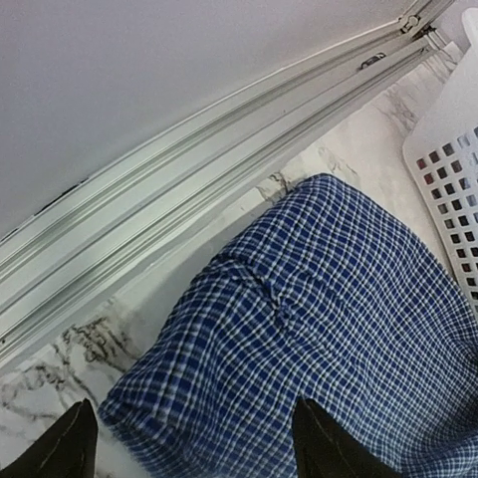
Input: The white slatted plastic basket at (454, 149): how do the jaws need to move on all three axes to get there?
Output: right by 14.0 cm, up by 7.7 cm and forward by 8.4 cm
